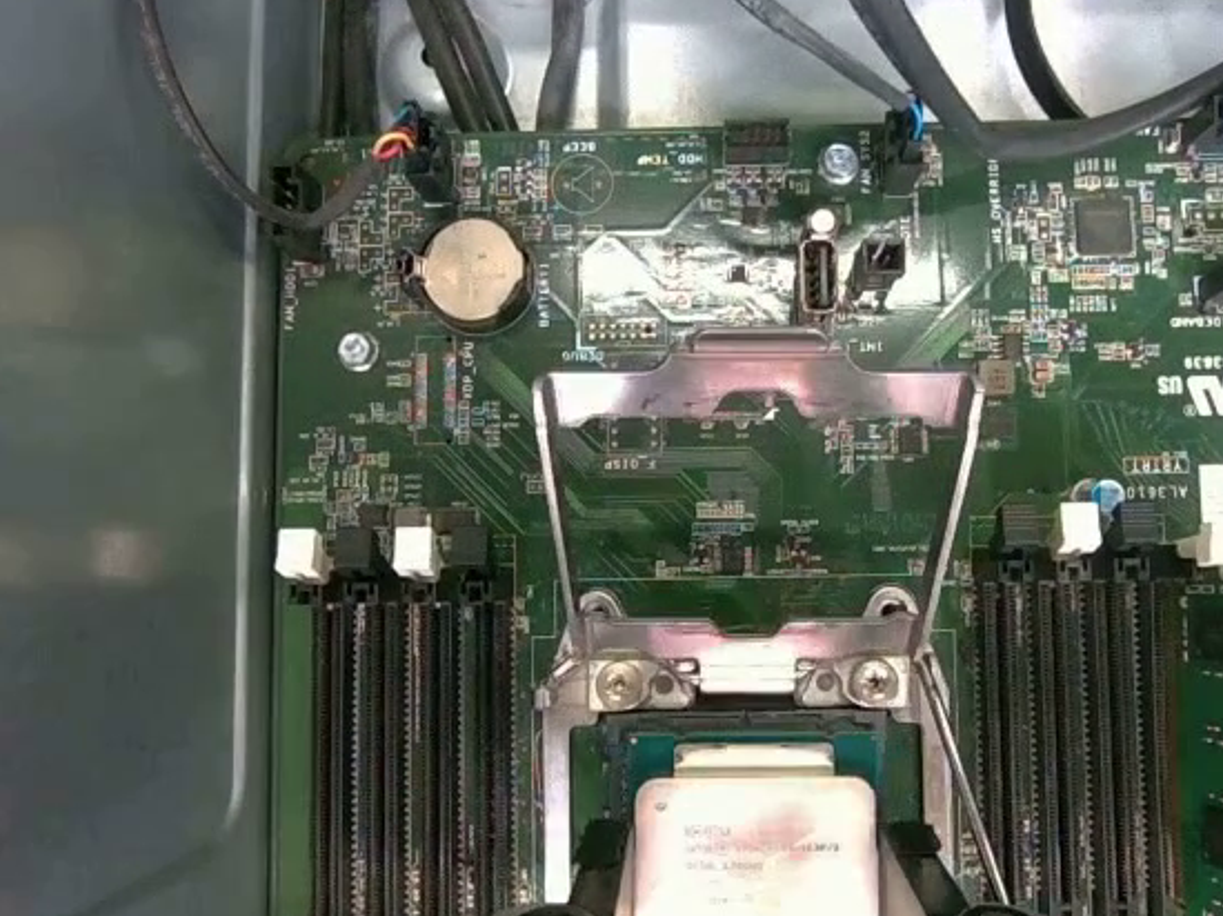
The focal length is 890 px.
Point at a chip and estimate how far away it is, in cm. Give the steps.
Location: (1101, 216)
Edges: (1105, 196), (1105, 256)
Apparent span = 256 − 196 = 60 px
Actual span ≈ 1.2 cm
Depth = focal length × actual span ÷ apparent span = 890 × 1.2 ÷ 60 = 17.8 cm
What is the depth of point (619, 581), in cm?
16.8
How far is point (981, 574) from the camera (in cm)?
16.6
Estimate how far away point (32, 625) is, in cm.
11.4
